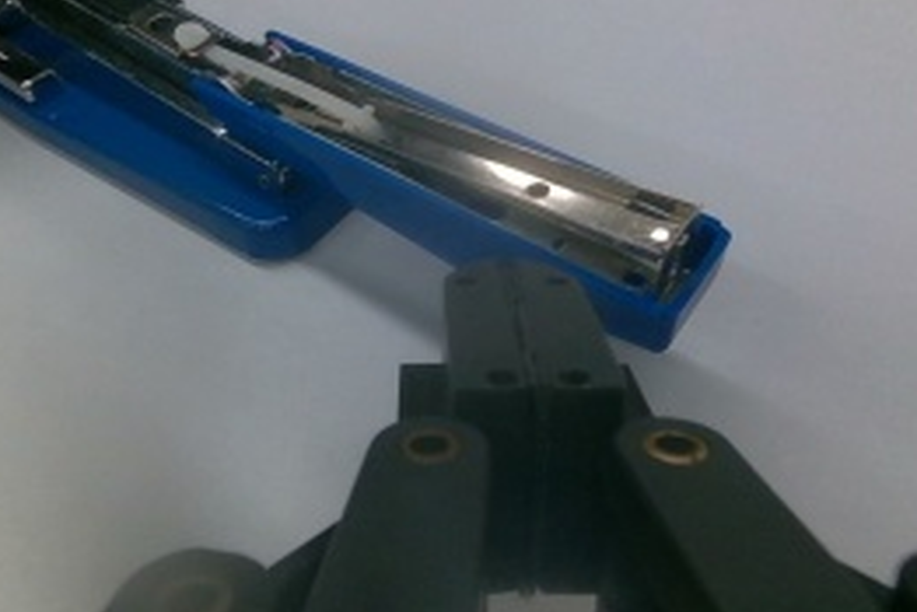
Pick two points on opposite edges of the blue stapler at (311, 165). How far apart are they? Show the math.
Real span ≈ 4.6 cm
Endpoints: (270, 258), (355, 66)
Span in pixels = √((355 - 270)² + (258 - 66)²) = 210 px
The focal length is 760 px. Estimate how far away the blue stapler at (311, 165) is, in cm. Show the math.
Distance = focal length × real span / span in pixels = 760 × 4.6 / 210 = 16.6 cm
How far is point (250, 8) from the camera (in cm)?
24.1
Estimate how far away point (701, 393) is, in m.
0.149
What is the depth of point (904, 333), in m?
0.156
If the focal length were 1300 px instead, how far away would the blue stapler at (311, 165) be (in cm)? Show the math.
Distance = focal length × real span / span in pixels = 1300 × 4.6 / 210 = 28.5 cm
